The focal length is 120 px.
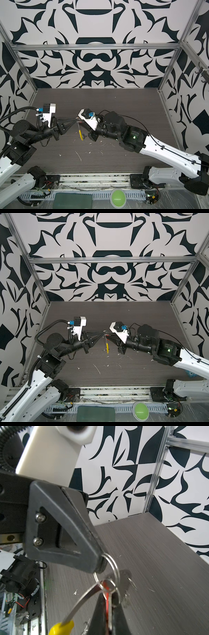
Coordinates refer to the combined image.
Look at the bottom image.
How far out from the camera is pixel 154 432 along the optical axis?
0.603 metres

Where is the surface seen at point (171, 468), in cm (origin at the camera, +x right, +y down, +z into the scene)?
(38.0, -32.7, 65.7)

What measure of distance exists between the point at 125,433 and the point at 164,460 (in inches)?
11.40

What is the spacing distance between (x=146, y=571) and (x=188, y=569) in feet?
0.664

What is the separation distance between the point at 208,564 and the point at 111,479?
0.646 meters

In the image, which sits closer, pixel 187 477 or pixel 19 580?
pixel 19 580

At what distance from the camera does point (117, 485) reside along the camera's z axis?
697mm

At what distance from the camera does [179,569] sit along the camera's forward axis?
517mm

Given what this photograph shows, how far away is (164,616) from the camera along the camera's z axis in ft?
1.267

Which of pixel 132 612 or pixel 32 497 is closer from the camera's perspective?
pixel 32 497

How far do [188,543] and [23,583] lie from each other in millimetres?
774

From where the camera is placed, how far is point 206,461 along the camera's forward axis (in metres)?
0.505

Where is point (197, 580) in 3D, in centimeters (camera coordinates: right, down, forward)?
(39.6, 19.9, 48.4)

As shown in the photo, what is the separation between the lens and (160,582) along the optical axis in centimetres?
47.1

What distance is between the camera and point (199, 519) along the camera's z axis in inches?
22.66

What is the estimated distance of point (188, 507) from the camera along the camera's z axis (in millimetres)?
613

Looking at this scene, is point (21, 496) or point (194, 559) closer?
point (21, 496)
